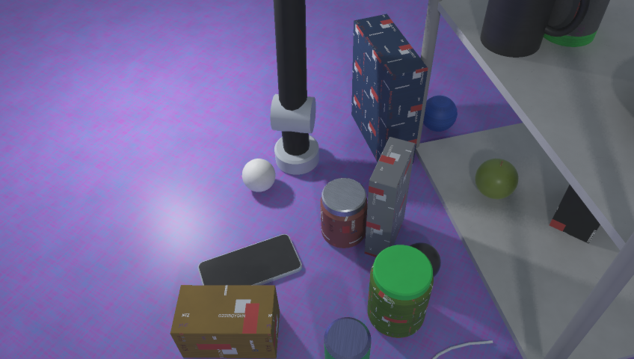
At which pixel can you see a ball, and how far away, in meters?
(259, 175), 0.869 meters

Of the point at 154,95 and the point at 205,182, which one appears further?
the point at 154,95

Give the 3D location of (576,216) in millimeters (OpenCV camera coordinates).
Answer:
(386, 55, 785)

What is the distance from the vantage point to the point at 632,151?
534mm

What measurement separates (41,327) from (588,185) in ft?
2.396

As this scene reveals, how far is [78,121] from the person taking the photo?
3.435 feet

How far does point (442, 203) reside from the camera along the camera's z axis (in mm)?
879

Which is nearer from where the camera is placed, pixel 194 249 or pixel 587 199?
pixel 587 199

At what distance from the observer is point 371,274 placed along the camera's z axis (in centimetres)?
67.9

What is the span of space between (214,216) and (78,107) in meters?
0.428

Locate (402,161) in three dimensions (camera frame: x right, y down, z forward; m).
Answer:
(0.115, -0.024, 0.709)

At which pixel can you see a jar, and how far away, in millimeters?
[343, 212], 758 millimeters

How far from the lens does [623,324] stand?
28.19 inches

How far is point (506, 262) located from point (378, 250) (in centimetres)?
19.1

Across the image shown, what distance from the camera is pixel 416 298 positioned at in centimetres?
65.2

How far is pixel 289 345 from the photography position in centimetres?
72.4

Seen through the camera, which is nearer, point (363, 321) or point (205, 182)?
point (363, 321)

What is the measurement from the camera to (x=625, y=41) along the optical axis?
65.9 centimetres

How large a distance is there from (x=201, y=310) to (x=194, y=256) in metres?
0.158
